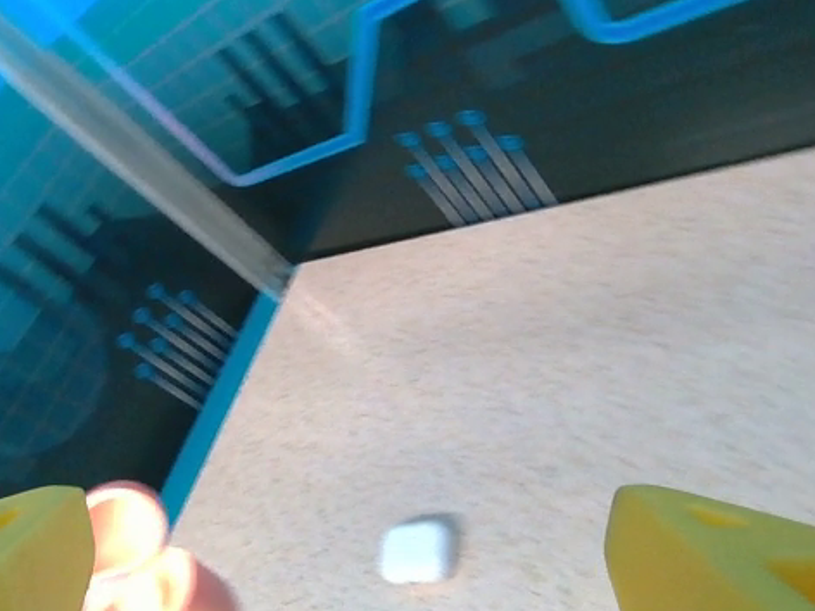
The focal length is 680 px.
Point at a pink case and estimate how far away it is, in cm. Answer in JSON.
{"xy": [142, 592], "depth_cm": 16.2}
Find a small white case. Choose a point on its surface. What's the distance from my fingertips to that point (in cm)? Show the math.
Where the fingertips would meet: at (347, 520), depth ≈ 9.3 cm
Small white case: at (416, 549), depth ≈ 49.5 cm
Forward = object depth - fingertip depth = 49.5 - 9.3 = 40.2 cm
Right of the fingertips ≈ 5.7 cm
Down from the fingertips ≈ 17.1 cm
Total distance = √(forward² + right² + down²) = √(40.2² + 5.7² + 17.1²) = 44.1 cm
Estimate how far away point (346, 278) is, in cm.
82.4
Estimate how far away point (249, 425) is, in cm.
76.5
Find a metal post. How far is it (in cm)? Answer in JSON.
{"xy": [44, 107], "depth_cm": 78.0}
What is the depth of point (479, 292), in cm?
65.2
